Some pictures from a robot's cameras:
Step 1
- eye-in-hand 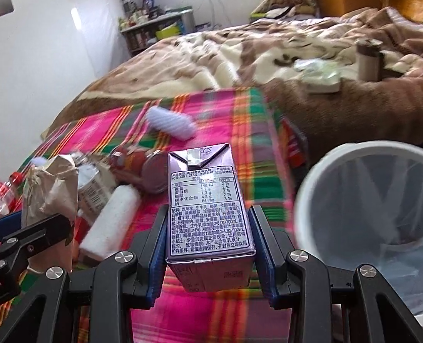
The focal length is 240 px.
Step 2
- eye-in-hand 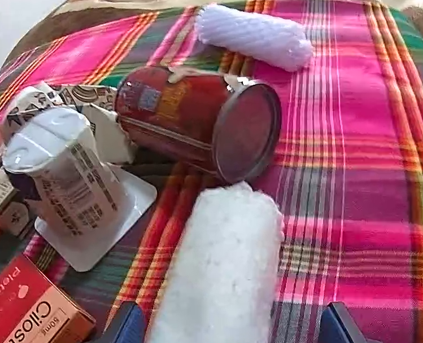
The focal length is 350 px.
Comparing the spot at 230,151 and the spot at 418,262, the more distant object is the spot at 230,151.
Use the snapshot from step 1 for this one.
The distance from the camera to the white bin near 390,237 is 298 mm.
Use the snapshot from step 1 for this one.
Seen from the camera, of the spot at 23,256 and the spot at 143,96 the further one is the spot at 143,96.
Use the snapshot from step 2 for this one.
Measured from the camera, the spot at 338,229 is 145 mm away.
